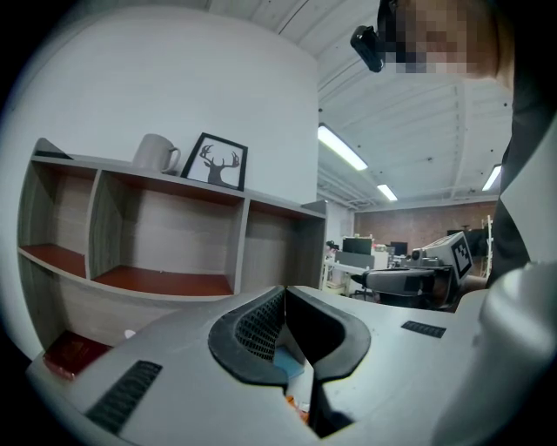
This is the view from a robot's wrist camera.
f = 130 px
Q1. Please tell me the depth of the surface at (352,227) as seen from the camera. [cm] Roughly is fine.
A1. Approximately 461 cm

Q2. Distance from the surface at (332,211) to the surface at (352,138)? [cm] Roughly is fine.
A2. Approximately 267 cm

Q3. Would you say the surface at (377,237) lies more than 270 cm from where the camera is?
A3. Yep

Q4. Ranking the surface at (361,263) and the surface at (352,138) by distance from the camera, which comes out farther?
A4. The surface at (361,263)

